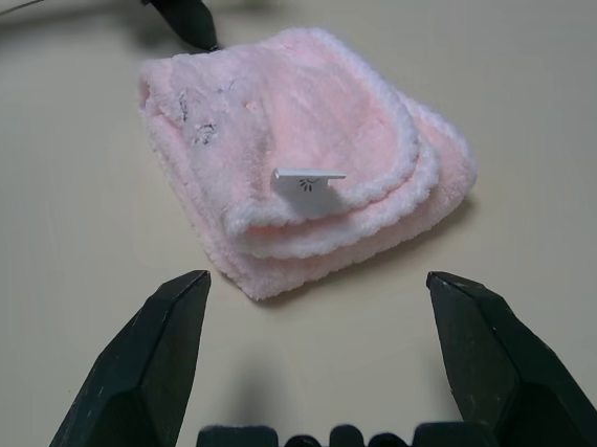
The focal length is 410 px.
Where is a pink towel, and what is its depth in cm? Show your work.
Location: (285, 102)
Endpoints: (177, 193), (406, 97)
Span in the image = sqrt((406 - 177)^2 + (193 - 97)^2) = 248 px
True span ≈ 13.6 cm
Depth = focal length * true span / span in the image = 410 * 13.6 / 248 = 22.5 cm
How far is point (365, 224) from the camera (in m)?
0.185
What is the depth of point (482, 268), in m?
0.192
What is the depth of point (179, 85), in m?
0.219
